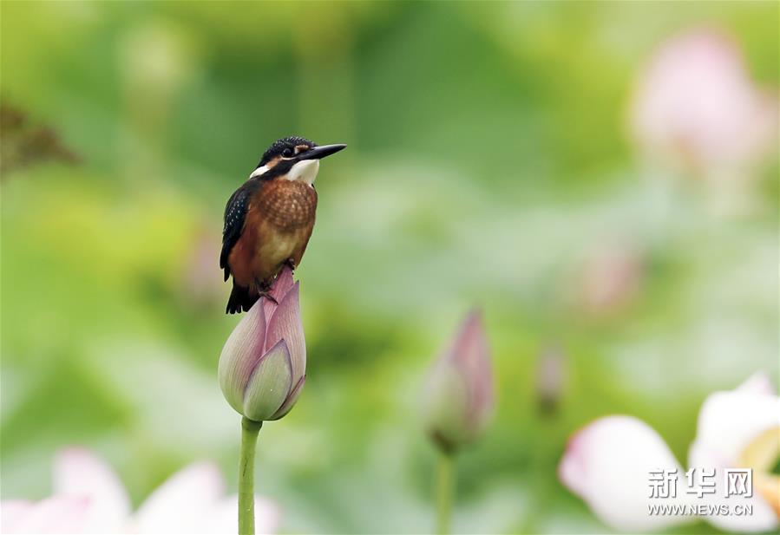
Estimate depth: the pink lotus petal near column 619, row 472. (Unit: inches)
42.1 inches
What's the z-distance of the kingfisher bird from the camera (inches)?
39.5 inches
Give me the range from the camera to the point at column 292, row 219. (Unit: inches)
39.3 inches
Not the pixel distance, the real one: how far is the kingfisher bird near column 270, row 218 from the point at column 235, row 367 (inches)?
4.0 inches
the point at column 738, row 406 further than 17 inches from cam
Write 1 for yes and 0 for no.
1
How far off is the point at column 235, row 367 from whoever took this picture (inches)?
39.9 inches
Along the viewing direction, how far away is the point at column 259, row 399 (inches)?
39.4 inches
